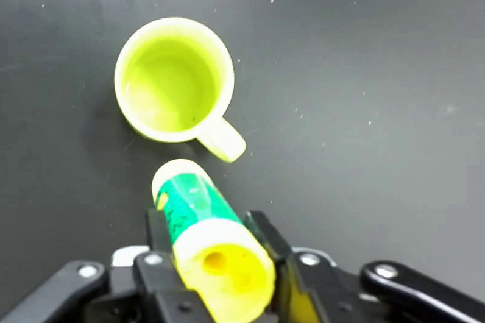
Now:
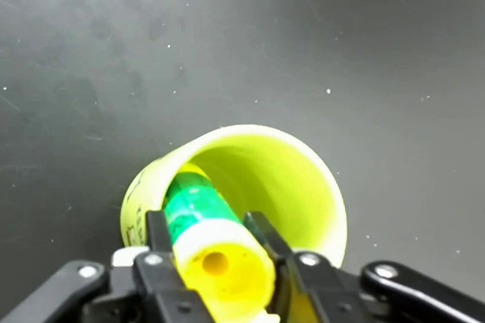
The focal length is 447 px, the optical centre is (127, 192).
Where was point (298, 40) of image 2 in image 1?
out of view
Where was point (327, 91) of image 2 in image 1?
[270, 2]
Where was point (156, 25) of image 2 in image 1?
out of view
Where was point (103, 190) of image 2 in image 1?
[106, 74]
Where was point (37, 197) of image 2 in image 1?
[63, 78]
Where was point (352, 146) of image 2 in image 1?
[288, 44]
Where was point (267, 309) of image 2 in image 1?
moved
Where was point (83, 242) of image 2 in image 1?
[92, 108]
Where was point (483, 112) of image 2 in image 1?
[401, 17]
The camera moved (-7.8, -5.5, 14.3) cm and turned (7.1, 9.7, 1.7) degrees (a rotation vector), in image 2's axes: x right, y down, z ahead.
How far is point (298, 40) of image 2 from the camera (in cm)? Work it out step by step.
Match in image 1: out of view, so can't triangulate
Estimated depth ≈ 29.3 cm
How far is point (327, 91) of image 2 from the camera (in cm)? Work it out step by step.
Match in image 1: (270, 2)
Lens distortion: small
Corrected for the turn = (270, 2) rotated by (-7.1, -9.7, -1.7) degrees = (181, 67)
Disparity in x = 181 - 327 = -146 px
Pixels from centre = 181 - 127 = 54 px
Depth = (focal length * move right - pixels from centre * move ahead) / disparity = (447 * (-7.8) - 54 * 14.3) / (-146) = (-3486.6 - 772.2) / (-146) = -4258.8 / (-146) = 29.2 cm
